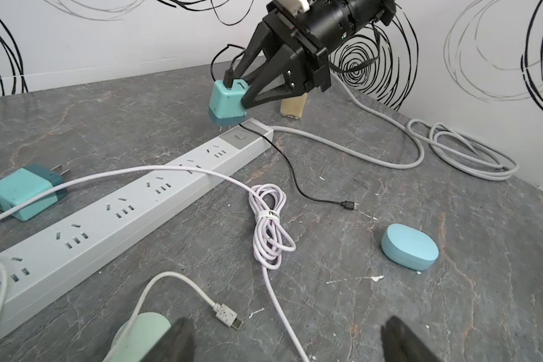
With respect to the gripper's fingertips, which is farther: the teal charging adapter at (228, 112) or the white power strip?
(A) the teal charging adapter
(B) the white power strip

(A)

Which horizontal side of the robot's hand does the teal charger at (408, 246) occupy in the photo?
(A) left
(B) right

(B)

